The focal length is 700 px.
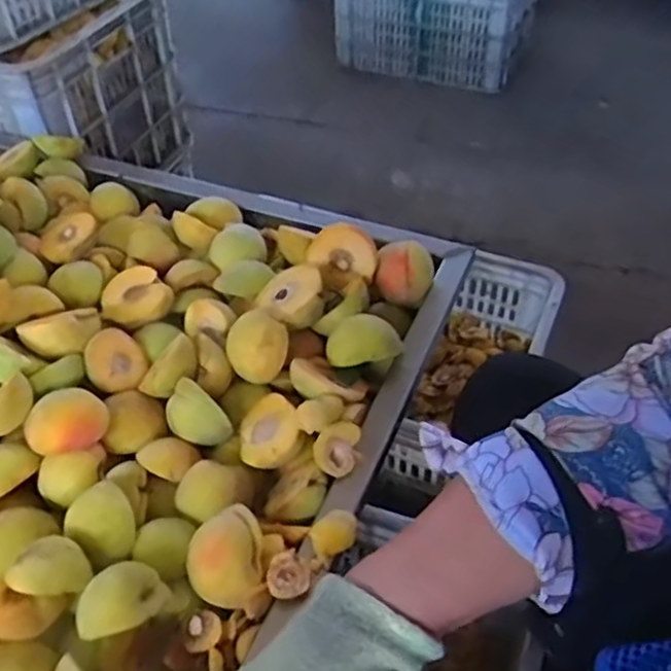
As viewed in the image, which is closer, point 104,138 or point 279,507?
point 279,507

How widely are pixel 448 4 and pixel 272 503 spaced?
1.728 meters

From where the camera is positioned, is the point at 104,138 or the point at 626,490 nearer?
the point at 626,490

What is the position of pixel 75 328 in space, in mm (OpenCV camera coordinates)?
(-227, -6, 615)

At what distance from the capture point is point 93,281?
711 mm

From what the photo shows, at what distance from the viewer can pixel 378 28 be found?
6.842 feet

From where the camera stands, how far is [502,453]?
0.341 metres

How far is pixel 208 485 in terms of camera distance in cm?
54.3

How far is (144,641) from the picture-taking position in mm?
471

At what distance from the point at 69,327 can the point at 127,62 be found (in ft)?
2.075

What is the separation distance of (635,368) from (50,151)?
76.5cm

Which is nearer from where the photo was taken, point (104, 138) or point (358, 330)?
point (358, 330)

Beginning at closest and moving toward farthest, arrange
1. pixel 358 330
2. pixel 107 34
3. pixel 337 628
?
pixel 337 628 < pixel 358 330 < pixel 107 34

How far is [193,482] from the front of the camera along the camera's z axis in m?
0.544

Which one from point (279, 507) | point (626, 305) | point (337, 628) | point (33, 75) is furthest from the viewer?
point (626, 305)

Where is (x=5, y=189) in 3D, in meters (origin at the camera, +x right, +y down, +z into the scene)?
(-0.358, -0.158, 0.765)

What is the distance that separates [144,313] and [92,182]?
0.306 meters

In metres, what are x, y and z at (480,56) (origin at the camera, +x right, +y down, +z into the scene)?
(0.413, -0.799, 2.014)

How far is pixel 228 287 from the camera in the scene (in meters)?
0.699

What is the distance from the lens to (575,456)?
1.087ft

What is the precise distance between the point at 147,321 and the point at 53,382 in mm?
113

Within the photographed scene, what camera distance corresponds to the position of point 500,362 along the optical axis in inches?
26.09

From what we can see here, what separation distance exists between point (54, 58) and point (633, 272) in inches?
43.83
